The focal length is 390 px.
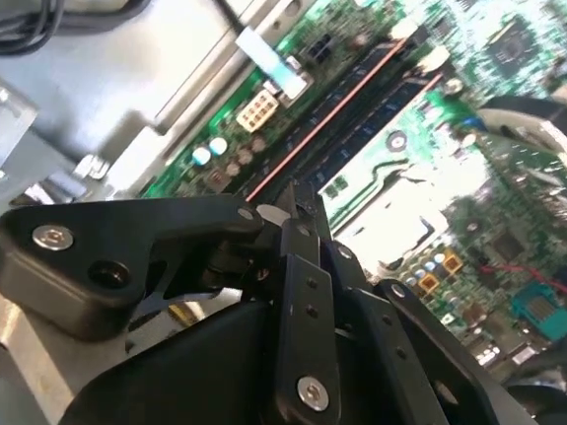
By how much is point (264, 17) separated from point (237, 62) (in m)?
0.026

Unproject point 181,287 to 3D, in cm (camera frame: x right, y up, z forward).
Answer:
(-2.7, -2.0, 10.3)

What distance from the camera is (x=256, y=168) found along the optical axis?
7.87 inches

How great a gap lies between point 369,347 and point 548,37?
0.202 metres

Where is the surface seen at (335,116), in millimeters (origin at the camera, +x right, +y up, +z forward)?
(26, 47, 194)

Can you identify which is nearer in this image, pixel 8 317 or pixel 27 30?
pixel 8 317

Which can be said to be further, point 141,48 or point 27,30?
point 141,48

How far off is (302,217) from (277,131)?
3.13 inches

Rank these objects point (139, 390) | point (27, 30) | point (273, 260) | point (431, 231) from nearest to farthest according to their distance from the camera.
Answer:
point (139, 390) → point (273, 260) → point (27, 30) → point (431, 231)

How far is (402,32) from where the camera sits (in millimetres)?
170

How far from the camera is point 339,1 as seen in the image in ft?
0.599

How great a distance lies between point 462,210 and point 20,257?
227 mm

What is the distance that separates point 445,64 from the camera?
181mm

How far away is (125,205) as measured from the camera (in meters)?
0.087

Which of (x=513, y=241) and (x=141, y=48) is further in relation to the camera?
(x=513, y=241)

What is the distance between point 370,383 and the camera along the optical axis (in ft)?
0.250

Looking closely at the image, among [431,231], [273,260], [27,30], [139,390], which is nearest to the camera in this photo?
[139,390]

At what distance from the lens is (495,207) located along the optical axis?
233 mm

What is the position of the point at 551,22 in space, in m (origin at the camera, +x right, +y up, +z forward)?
(0.135, 0.096, 0.195)

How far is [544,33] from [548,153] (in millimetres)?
87

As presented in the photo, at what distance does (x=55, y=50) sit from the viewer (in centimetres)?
19.6

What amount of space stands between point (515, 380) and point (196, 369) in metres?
0.223

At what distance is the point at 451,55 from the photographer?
7.75 inches
